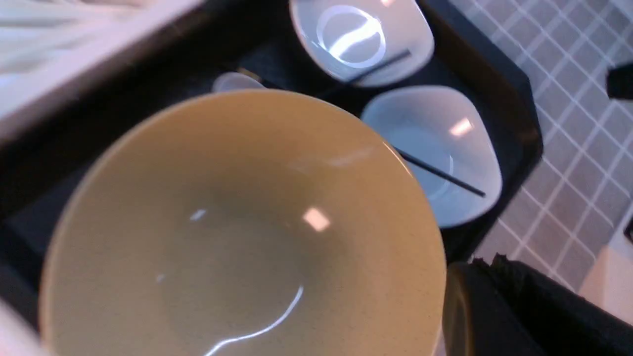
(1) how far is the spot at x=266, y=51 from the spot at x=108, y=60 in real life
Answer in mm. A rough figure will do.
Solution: The vector from the spot at x=108, y=60 to the spot at x=266, y=51 has a length of 131 millimetres.
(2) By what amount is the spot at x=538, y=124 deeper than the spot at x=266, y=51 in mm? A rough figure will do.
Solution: Relative to the spot at x=266, y=51, the spot at x=538, y=124 is further back by 62 millimetres.
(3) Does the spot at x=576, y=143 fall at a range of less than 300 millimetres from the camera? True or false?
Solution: False
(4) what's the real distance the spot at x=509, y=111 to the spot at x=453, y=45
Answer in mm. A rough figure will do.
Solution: From the spot at x=509, y=111 to the spot at x=453, y=45 it is 86 millimetres.
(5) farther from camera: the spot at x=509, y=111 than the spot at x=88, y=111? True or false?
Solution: True
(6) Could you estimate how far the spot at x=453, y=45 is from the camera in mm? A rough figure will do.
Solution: In camera coordinates, the spot at x=453, y=45 has a depth of 437 millimetres.
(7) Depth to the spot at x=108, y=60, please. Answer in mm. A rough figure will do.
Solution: In camera coordinates, the spot at x=108, y=60 has a depth of 294 millimetres.
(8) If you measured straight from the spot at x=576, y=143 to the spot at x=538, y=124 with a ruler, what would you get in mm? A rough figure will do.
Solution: A straight line from the spot at x=576, y=143 to the spot at x=538, y=124 would be 61 millimetres long.
